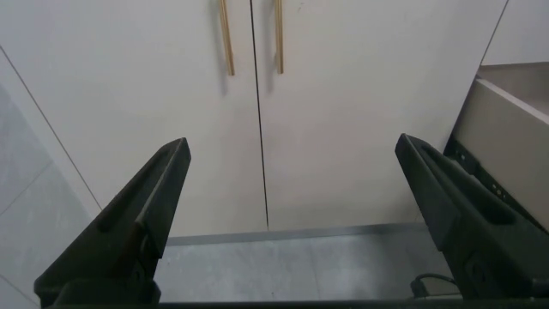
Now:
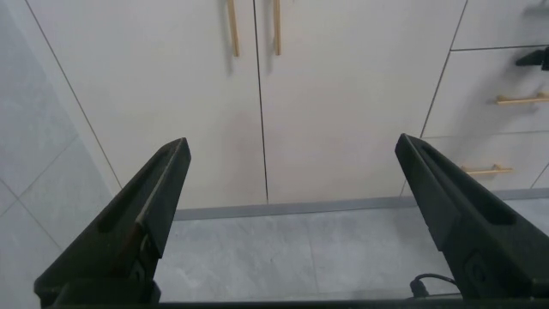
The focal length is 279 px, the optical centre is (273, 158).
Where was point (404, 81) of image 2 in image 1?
[424, 101]
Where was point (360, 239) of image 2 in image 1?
[370, 268]
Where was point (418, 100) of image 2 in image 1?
[439, 121]
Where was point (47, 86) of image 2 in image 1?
[10, 109]
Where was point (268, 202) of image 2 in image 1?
[269, 228]
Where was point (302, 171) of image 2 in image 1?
[306, 196]
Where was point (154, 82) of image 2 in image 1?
[137, 104]
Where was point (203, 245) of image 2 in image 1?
[198, 274]
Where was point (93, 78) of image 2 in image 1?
[65, 99]
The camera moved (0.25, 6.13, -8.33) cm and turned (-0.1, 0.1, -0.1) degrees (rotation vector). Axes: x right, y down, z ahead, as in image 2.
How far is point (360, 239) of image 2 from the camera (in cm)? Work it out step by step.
Same point in image 1: (370, 268)
Lens distortion: small
Corrected for the turn = (370, 268) rotated by (0.1, -0.1, 0.1) degrees = (369, 268)
Disparity in y = 268 - 239 = 29 px
Pixels from centre = 268 - 158 = 110 px
Depth = (focal length * move down - pixels from centre * move ahead) / disparity = (279 * 6.13 - 110 * (-8.33)) / 29 = (1710.27 - (-916.3)) / 29 = 2626.57 / 29 = 90.6 cm
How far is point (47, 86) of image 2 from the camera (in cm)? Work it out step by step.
Same point in image 1: (10, 109)
Lens distortion: too large to triangulate
Depth: about 56.8 cm
